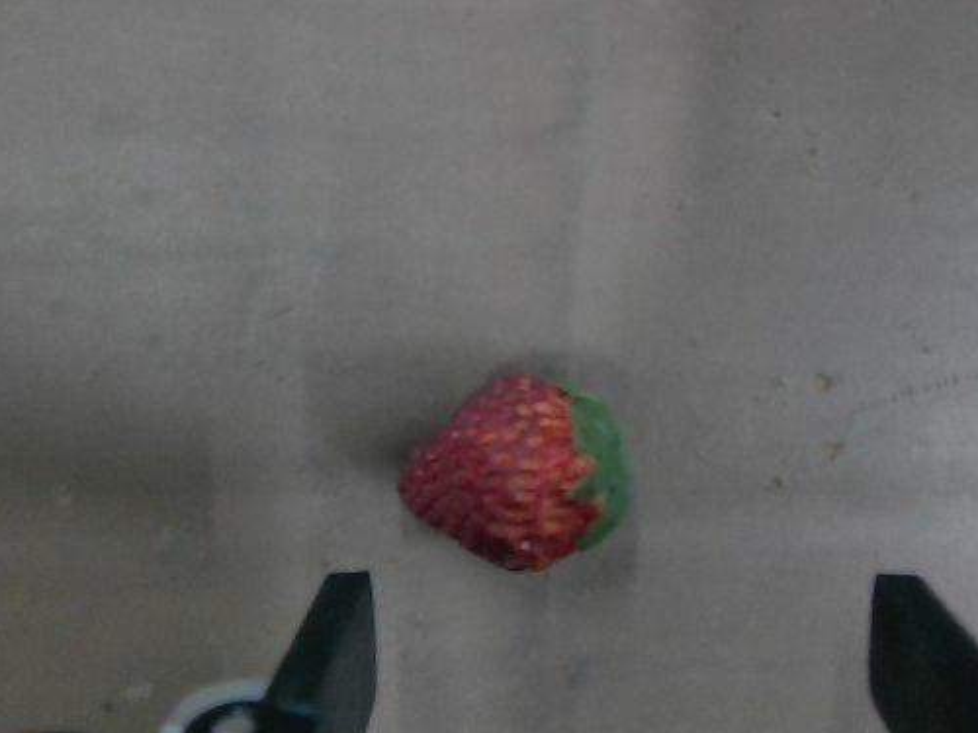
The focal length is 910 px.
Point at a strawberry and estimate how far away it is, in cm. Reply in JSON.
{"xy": [521, 477], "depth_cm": 15.0}
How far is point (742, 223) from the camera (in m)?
0.171
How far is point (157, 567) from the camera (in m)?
0.168
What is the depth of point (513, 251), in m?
0.165
